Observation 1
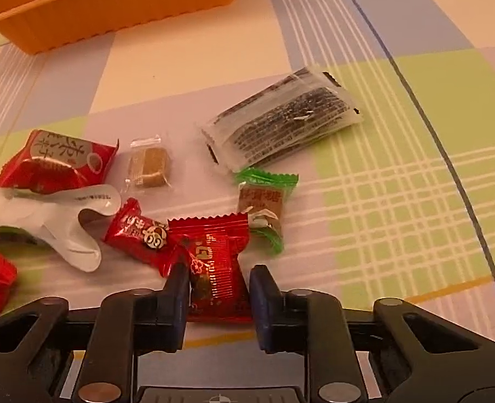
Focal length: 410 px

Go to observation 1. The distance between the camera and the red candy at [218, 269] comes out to 0.143 m.
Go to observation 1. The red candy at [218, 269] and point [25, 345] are 0.082 m apart.
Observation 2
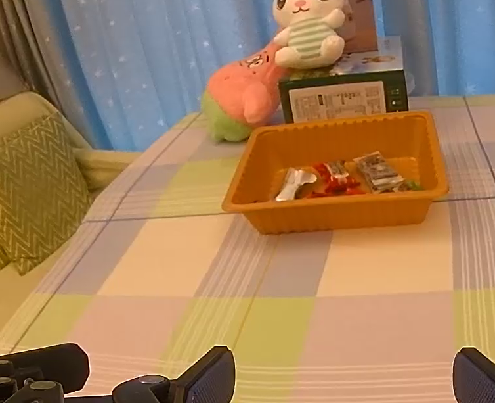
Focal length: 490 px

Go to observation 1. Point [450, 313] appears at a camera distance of 0.155 m.
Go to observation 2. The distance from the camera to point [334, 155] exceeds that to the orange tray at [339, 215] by 0.153 m.
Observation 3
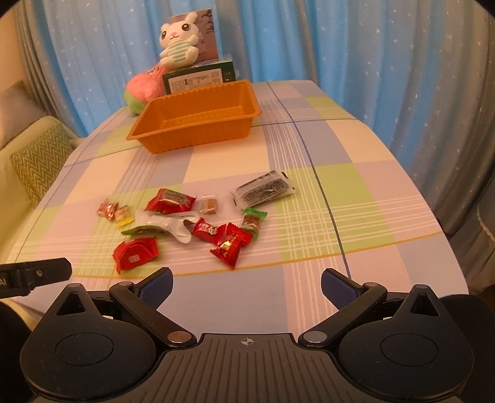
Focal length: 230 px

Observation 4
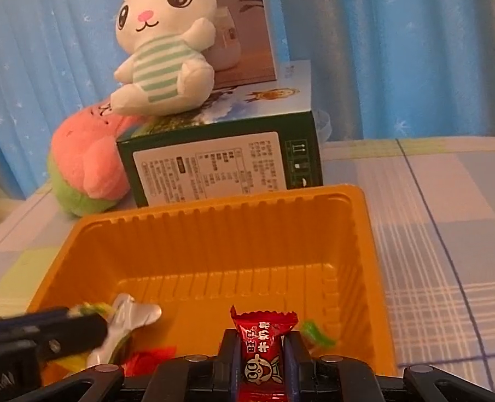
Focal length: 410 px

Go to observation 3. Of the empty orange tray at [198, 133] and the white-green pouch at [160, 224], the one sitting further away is the empty orange tray.
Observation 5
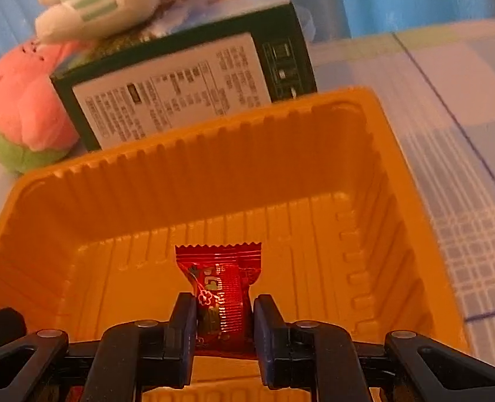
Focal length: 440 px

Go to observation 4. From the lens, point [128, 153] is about 0.412 m away.
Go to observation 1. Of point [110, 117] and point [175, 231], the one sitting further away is point [110, 117].
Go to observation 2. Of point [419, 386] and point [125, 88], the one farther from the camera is point [125, 88].
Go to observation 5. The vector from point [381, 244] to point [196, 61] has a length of 0.189 m.
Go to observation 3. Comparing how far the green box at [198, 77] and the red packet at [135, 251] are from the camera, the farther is the green box.
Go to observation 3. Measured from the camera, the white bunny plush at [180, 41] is 0.499 m away.
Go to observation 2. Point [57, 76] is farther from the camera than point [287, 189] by 0.972 m.
